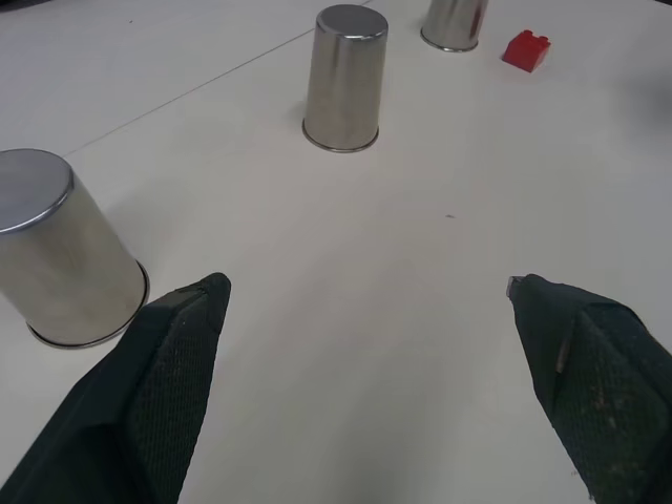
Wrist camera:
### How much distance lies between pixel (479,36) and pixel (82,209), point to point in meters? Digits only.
0.418

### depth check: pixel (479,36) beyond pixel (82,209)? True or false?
true

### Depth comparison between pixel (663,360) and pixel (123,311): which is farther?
pixel (123,311)

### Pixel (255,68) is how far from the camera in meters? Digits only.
0.356

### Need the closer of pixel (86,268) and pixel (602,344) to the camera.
pixel (602,344)

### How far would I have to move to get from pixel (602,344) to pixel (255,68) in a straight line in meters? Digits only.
0.356

